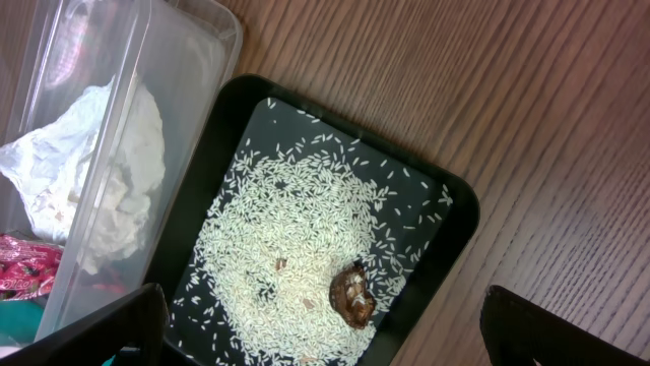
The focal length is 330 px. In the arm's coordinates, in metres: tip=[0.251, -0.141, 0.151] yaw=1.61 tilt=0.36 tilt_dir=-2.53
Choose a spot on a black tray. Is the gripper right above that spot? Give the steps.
Black tray: at (247, 97)
Where the gripper would land: (365, 201)
Error right in the image ≈ -0.088 m
Error up in the image ≈ 0.078 m
Image right, in the arm's axes = (cos(yaw), sin(yaw)) = (cos(1.61), sin(1.61)) = (-0.039, 0.999)
Image up, in the arm's axes = (-sin(yaw), cos(yaw)) = (-0.999, -0.039)
Move = error right · image right + error up · image up = -0.088 · (-0.039, 0.999) + 0.078 · (-0.999, -0.039) = (-0.074, -0.091) m
New position = tip + move = (0.251, -0.141) + (-0.074, -0.091) = (0.177, -0.232) m
Distance to move = √((-0.074)² + (-0.091)²) = 0.117 m
Lined up (within 0.02 m)? 0.117 ≥ 0.02, so no
